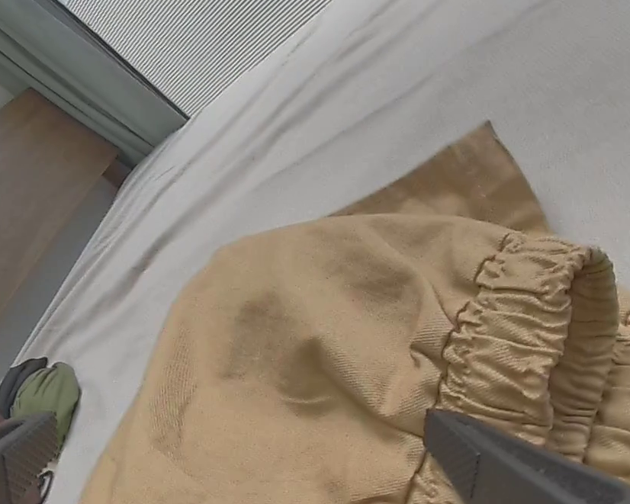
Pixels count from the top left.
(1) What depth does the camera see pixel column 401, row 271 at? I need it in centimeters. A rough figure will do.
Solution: The camera is 13 centimeters from pixel column 401, row 271.
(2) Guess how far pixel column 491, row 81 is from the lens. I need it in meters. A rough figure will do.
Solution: I'd estimate 0.24 meters.
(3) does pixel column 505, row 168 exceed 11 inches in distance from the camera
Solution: no
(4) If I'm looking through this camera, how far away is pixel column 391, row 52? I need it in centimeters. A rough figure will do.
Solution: I'd estimate 38 centimeters.
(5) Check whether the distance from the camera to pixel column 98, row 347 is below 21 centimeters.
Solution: no
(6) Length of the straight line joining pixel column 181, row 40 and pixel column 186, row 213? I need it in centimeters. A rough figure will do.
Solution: The distance is about 79 centimeters.
